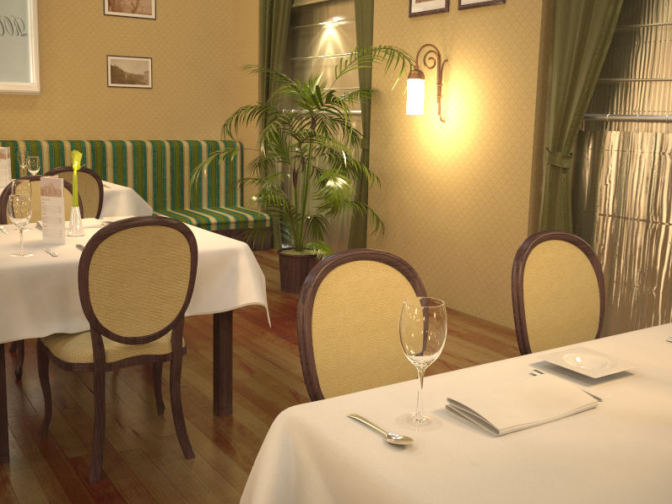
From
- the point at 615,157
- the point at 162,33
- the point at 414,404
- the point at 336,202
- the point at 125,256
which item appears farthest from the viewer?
the point at 162,33

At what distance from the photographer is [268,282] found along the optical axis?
587cm

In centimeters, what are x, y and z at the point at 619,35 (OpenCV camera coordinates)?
(159, -122, 421)

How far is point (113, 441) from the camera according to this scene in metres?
3.00

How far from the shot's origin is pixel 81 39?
266 inches

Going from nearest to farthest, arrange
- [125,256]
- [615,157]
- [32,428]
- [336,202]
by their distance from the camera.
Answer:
[125,256]
[32,428]
[615,157]
[336,202]

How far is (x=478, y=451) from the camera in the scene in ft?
4.21

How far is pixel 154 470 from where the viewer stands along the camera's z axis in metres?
2.78

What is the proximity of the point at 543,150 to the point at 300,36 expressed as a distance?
3.26 metres

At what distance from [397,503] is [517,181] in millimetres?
3716

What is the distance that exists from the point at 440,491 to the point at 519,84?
12.4 feet

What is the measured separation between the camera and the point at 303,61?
7.00m

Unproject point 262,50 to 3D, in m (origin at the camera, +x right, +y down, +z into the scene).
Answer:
(-0.70, -1.93, 7.11)

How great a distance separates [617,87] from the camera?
13.9ft

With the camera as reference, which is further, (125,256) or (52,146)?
(52,146)

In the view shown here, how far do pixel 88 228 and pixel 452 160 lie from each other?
2.56 m

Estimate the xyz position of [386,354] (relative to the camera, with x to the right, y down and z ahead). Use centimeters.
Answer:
(14, 28, 204)

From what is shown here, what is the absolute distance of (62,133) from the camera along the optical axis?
6796mm

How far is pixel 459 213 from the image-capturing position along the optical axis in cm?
507

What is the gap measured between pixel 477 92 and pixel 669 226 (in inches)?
58.7

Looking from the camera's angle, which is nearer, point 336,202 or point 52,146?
point 336,202

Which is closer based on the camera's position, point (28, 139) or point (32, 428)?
point (32, 428)

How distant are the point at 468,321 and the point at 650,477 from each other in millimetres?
3724
